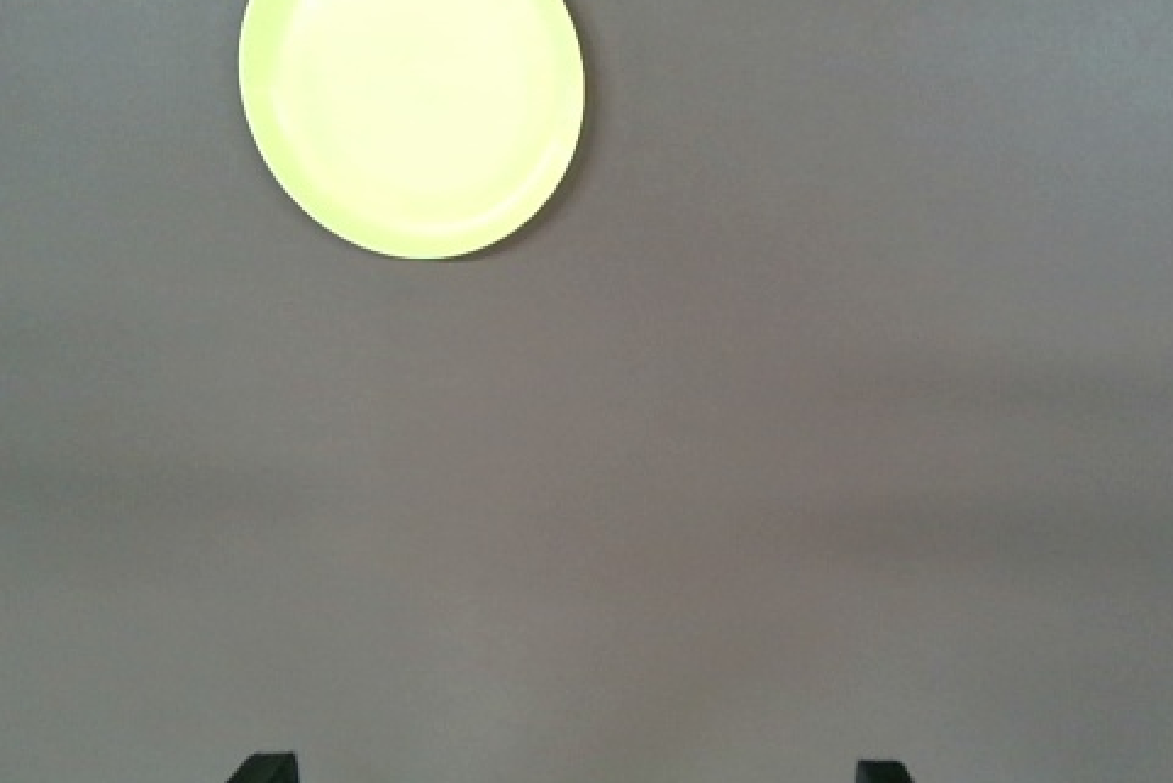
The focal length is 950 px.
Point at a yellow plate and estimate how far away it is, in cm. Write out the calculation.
Position in the image: (408, 52)
Endpoints: (240, 76), (581, 76)
Size in pixels = 581 - 240 = 341 px
Actual size ≈ 18.7 cm
Distance from the camera = focal length × actual size / size in pixels = 950 × 18.7 / 341 = 52.1 cm
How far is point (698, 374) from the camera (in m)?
0.578
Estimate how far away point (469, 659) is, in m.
0.641
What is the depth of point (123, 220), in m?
0.546
